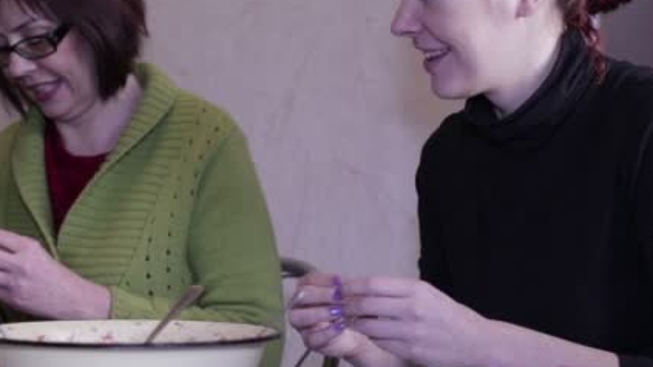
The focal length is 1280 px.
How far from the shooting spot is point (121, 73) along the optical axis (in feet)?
6.18

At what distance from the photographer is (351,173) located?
2368mm

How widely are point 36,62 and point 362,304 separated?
0.83m

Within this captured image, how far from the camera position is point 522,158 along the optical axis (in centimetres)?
152

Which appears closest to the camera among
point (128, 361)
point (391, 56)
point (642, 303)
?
point (128, 361)

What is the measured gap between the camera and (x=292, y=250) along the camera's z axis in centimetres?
244

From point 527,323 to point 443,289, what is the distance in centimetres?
17

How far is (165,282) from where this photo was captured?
1786mm

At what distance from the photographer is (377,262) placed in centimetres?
236

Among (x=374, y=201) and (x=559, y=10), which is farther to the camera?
(x=374, y=201)

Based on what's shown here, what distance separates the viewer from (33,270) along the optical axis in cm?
155

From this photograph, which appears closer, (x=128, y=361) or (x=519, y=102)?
(x=128, y=361)

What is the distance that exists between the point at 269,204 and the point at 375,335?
1.27 metres

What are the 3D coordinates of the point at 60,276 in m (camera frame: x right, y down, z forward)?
(-0.33, 0.12, 1.58)

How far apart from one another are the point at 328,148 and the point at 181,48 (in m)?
0.38

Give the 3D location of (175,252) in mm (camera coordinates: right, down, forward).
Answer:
(-212, 96, 1789)

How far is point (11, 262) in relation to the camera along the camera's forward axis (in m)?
1.54

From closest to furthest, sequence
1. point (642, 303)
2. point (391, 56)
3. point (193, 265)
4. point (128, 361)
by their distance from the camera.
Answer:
1. point (128, 361)
2. point (642, 303)
3. point (193, 265)
4. point (391, 56)

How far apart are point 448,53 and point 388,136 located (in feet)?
2.78

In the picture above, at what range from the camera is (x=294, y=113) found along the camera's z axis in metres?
2.42

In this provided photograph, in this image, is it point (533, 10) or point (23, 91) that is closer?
point (533, 10)

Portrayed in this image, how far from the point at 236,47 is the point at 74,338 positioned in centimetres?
134

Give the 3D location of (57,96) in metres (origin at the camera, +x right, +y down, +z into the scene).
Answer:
(-0.39, -0.13, 1.86)
